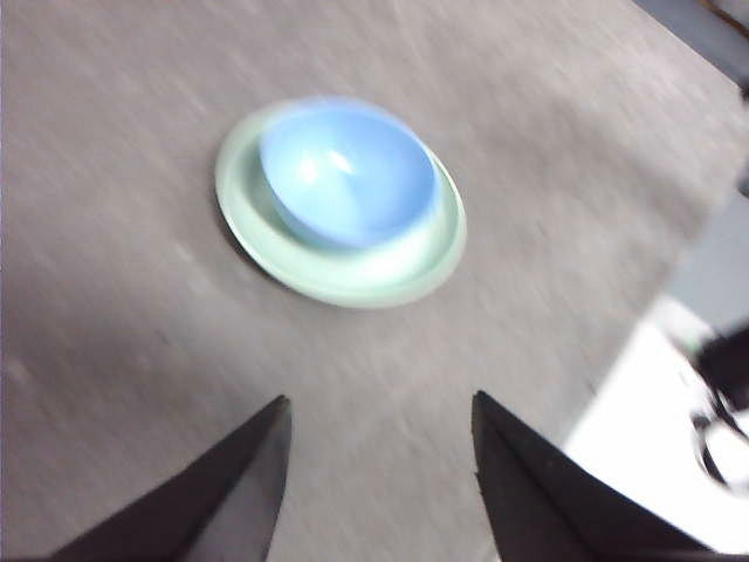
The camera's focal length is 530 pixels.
Compared with the jaws, the blue bowl near column 352, row 176 is further to the left in the image.
Given the location of the green plate near column 393, row 274, the move that brings the blue bowl near column 352, row 176 there in camera terms is 1.4 inches right, 3.3 inches down and 1.0 inches back.
